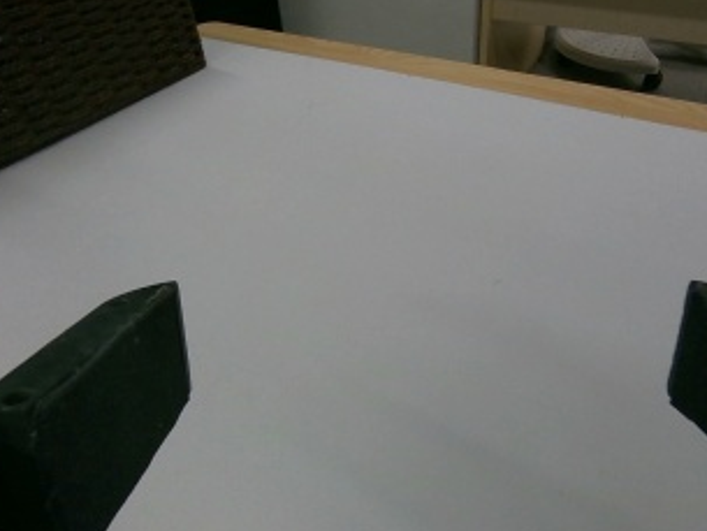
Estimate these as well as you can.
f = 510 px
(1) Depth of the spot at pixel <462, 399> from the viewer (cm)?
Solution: 22.3cm.
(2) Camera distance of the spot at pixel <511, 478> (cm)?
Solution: 19.4cm.
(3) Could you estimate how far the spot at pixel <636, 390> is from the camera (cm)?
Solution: 21.4cm.
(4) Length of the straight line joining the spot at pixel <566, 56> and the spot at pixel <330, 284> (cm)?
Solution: 176.9cm.
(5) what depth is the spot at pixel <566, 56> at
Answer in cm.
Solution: 170.6cm.
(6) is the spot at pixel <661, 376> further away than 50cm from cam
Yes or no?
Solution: No.
